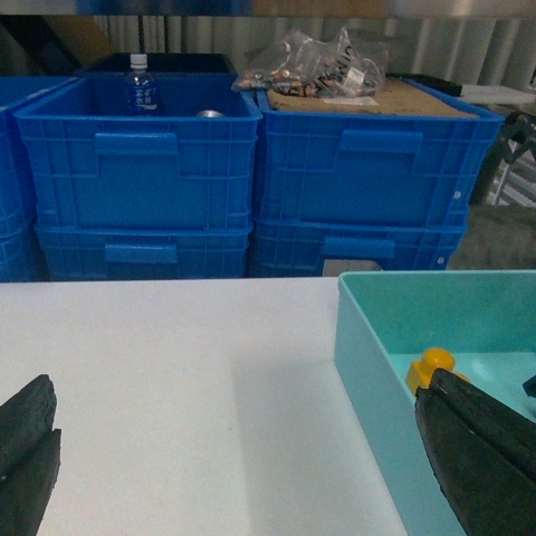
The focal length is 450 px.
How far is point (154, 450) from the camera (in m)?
0.38
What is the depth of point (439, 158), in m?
0.62
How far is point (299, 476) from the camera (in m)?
0.36
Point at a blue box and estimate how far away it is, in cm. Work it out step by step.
Pixel: (173, 170)
Edges: (29, 152), (254, 152)
Size in pixels = 254 - 29 = 225 px
True size ~ 29.3 cm
Distance = focal length * true size / size in pixels = 450 * 29.3 / 225 = 58.6 cm
